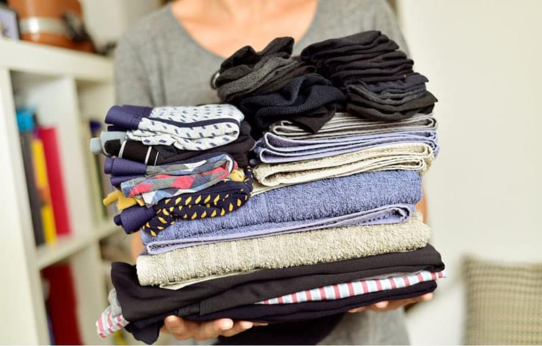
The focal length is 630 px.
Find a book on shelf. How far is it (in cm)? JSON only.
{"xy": [28, 171], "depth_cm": 119.3}
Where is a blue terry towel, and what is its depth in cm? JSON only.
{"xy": [304, 204], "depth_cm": 74.3}
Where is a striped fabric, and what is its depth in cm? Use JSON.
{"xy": [299, 296], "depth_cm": 74.2}
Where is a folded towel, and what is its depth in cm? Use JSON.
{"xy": [283, 250], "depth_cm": 73.7}
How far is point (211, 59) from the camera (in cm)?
96.3
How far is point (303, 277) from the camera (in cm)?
74.1
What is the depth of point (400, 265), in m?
0.744
